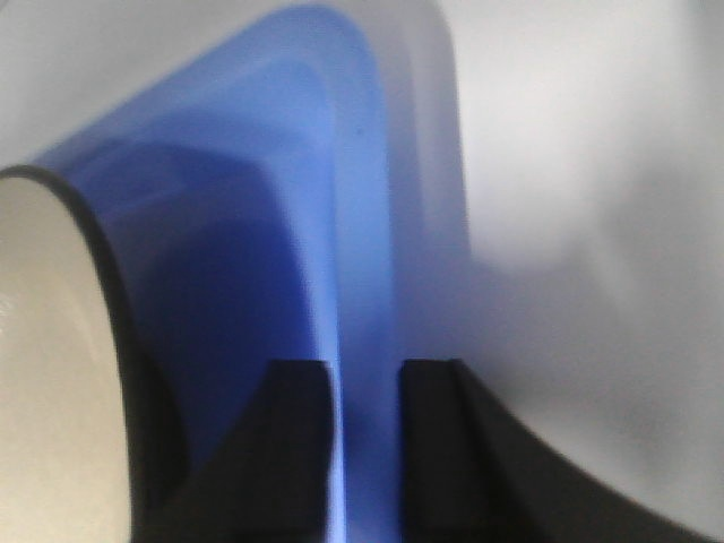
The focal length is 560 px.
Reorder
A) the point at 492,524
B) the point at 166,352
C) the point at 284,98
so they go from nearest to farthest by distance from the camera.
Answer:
the point at 492,524
the point at 284,98
the point at 166,352

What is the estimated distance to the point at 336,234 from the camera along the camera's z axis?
0.438ft

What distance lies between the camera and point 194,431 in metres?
0.196

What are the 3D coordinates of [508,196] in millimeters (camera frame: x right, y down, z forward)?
(38, -15, 144)

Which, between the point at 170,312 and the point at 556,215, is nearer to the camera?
the point at 556,215

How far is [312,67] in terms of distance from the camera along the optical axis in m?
0.149

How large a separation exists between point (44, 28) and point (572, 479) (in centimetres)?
31.0

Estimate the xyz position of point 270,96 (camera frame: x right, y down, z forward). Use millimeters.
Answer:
(-27, -47, 167)

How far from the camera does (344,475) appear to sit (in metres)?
0.119

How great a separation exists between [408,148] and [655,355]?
0.070 metres

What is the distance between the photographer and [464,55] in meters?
0.145

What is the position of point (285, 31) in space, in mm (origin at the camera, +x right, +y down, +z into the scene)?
(-21, -62, 156)

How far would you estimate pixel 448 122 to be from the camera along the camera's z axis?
13.9 centimetres

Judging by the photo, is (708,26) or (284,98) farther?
(284,98)

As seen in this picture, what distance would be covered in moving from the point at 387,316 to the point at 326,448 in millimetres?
47

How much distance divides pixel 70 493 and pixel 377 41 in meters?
0.173

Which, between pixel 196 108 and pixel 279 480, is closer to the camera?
pixel 279 480

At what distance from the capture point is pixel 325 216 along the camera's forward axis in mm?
167

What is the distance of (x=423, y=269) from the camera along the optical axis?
0.437ft

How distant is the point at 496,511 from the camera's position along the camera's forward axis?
0.226 ft

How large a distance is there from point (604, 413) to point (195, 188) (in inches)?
6.19

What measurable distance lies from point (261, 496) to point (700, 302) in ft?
0.314

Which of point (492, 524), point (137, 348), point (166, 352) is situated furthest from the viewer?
point (166, 352)
